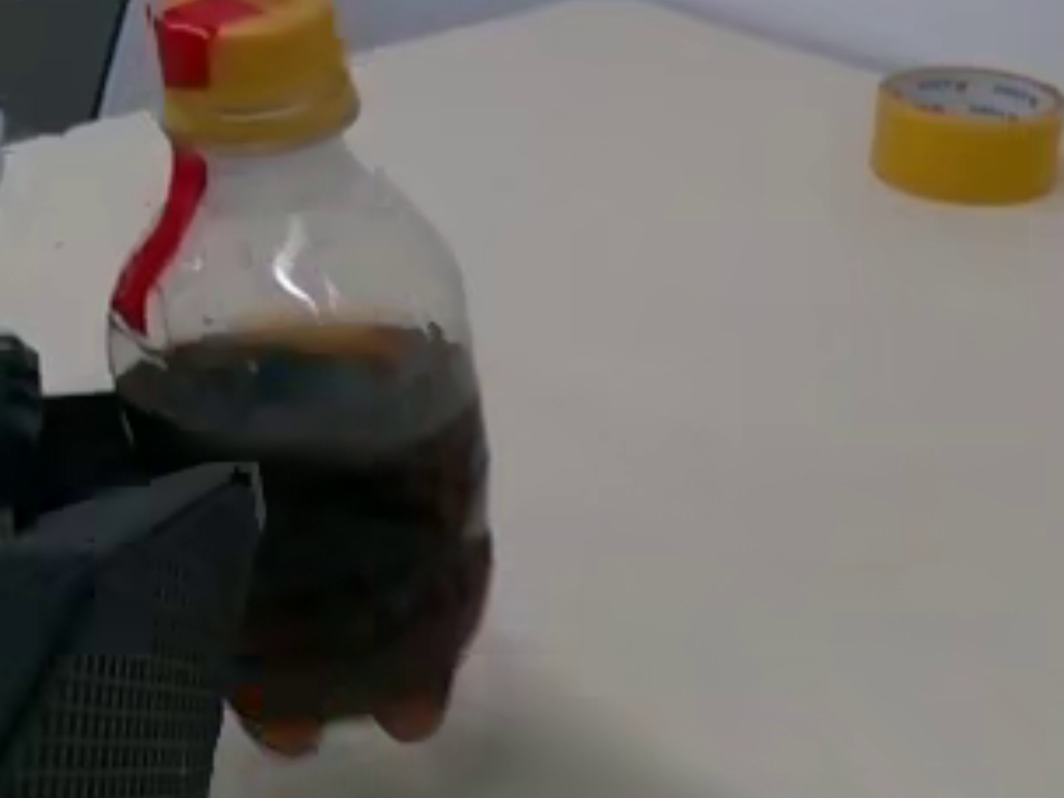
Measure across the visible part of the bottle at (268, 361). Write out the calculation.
Real size ~ 6.4 cm
Edges: (117, 383), (467, 333)
Apparent size = sqrt((467 - 117)**2 + (383 - 333)**2) = 354 px
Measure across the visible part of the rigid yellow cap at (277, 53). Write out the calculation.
Real size ~ 3.1 cm
Edges: (161, 69), (341, 45)
Apparent size = sqrt((341 - 161)**2 + (69 - 45)**2) = 182 px
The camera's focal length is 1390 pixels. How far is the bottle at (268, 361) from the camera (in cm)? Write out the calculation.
Depth = focal length * real size / apparent size = 1390 * 6.4 / 354 = 25.1 cm
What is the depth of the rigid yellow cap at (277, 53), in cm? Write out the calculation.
Depth = focal length * real size / apparent size = 1390 * 3.1 / 182 = 23.7 cm
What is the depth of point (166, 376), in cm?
24.3
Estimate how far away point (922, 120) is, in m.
0.658
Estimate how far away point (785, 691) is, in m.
0.367
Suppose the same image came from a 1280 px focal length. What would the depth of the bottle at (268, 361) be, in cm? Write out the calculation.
Depth = focal length * real size / apparent size = 1280 * 6.4 / 354 = 23.1 cm
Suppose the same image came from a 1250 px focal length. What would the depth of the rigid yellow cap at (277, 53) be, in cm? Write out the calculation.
Depth = focal length * real size / apparent size = 1250 * 3.1 / 182 = 21.3 cm
